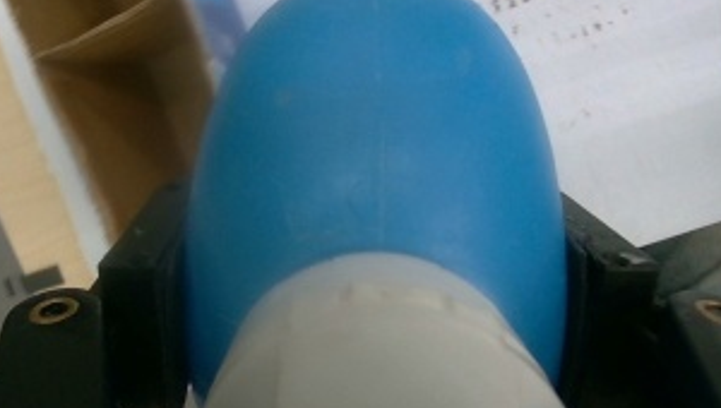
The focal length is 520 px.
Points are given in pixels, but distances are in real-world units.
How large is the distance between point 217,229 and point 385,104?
31mm

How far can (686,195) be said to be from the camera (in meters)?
0.456

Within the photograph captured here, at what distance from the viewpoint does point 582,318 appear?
0.085 meters

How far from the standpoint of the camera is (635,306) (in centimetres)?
8.2

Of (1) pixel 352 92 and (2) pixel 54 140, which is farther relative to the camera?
(2) pixel 54 140

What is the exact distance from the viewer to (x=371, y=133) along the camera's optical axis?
7.4cm

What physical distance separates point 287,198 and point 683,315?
0.055 m

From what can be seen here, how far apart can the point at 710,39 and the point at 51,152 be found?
0.566 m

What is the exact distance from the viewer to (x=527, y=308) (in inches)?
3.12

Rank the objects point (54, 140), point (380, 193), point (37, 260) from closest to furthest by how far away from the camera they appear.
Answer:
point (380, 193) → point (54, 140) → point (37, 260)

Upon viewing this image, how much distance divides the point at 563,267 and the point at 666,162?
424 mm

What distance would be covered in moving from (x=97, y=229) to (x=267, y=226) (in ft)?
1.519

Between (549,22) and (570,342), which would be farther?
(549,22)

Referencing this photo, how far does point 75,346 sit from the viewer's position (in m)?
0.061

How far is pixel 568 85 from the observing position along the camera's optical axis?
43.7 cm

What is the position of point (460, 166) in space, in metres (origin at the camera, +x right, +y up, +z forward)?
(0.014, 0.005, 0.076)

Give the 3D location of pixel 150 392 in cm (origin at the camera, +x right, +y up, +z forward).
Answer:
(-3.2, -2.8, 7.7)

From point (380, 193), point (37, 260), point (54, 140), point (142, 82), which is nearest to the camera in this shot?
point (380, 193)

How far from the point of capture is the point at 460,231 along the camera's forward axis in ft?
0.243

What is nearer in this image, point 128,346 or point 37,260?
point 128,346

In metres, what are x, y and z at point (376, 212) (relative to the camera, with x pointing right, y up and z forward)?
(0.002, -0.001, 0.072)

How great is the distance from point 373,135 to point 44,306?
51mm

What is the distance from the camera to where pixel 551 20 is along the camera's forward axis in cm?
42.7
